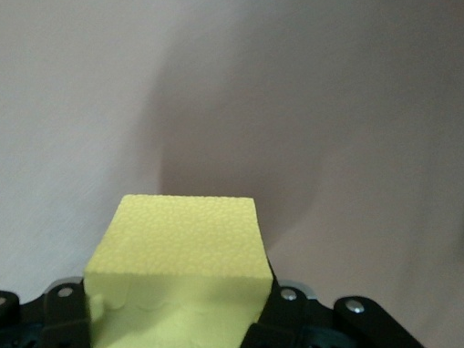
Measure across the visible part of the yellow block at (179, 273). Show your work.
True size ≈ 6.2 cm
Edge pixels: (84, 273), (271, 273)
Size in pixels = 271 − 84 = 187 px
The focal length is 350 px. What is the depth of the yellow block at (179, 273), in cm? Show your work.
Distance from the camera = focal length × true size ÷ size in pixels = 350 × 6.2 ÷ 187 = 11.6 cm
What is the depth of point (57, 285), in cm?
11.7
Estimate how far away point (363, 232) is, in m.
0.206
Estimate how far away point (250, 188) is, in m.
0.199
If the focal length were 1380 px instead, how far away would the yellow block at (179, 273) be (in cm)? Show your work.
Distance from the camera = focal length × true size ÷ size in pixels = 1380 × 6.2 ÷ 187 = 45.8 cm
